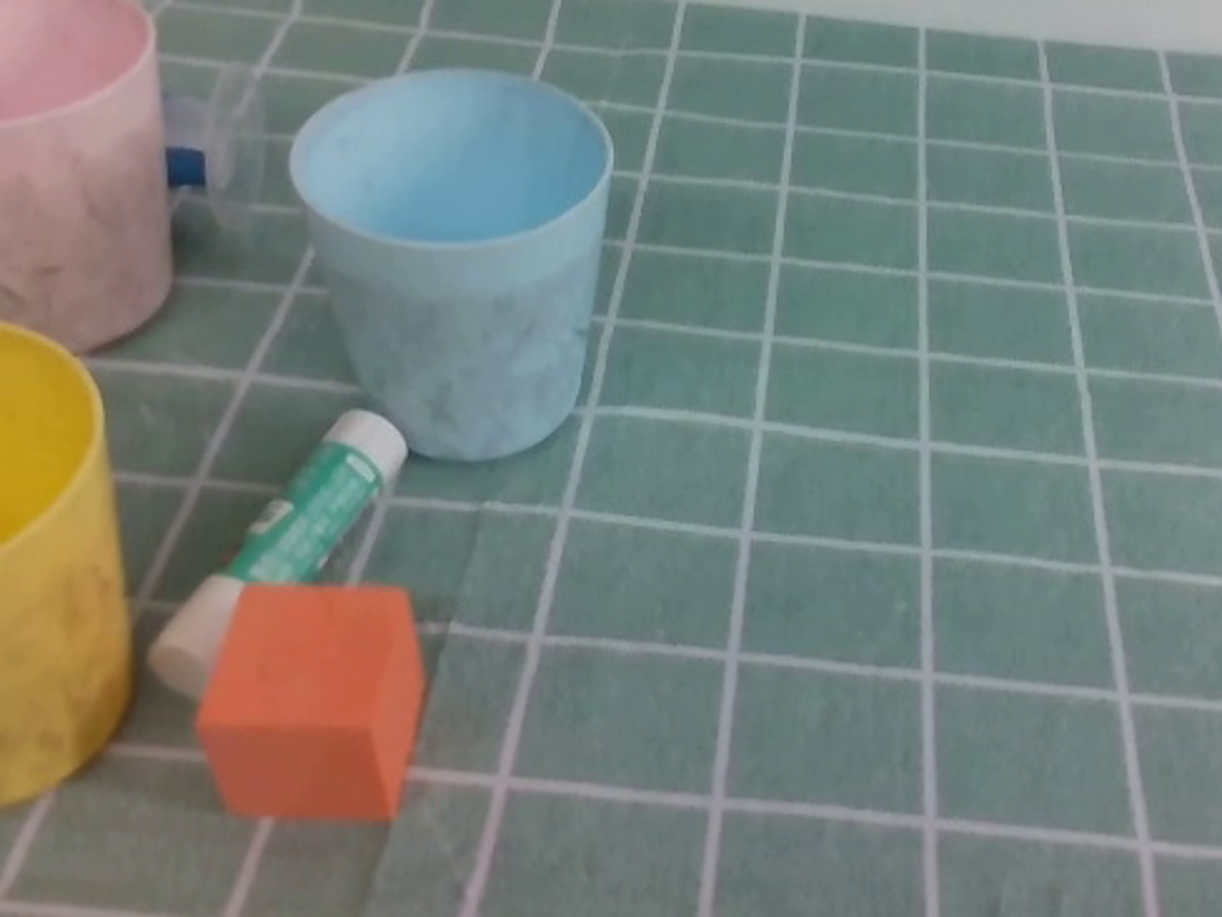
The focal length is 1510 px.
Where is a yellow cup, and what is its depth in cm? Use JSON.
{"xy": [63, 610], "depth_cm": 30.3}
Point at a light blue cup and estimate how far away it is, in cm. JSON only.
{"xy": [454, 184], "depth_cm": 42.5}
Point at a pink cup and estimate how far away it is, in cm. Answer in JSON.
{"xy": [86, 234], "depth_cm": 41.2}
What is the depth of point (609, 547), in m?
0.40
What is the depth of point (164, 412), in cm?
42.6
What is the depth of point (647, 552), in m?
0.40
